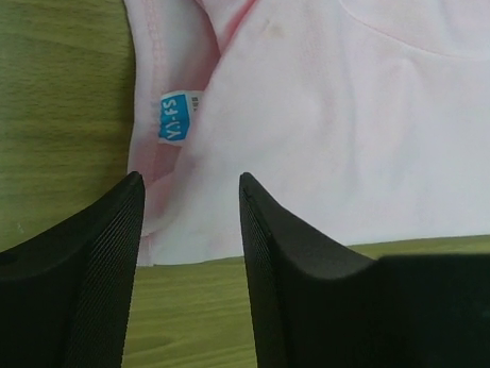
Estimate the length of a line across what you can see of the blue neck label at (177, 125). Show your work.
True size ≈ 2.3 cm
Edge pixels: (176, 145), (181, 91)
Size in the image = √((181 − 176)² + (145 − 91)²) = 54 px
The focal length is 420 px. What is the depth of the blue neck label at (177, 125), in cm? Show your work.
Depth = focal length × true size ÷ size in the image = 420 × 2.3 ÷ 54 = 17.9 cm
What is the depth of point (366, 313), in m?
0.038
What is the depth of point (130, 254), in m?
0.117
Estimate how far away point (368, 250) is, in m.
0.242
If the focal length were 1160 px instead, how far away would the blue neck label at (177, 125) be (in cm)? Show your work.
Depth = focal length × true size ÷ size in the image = 1160 × 2.3 ÷ 54 = 49.4 cm
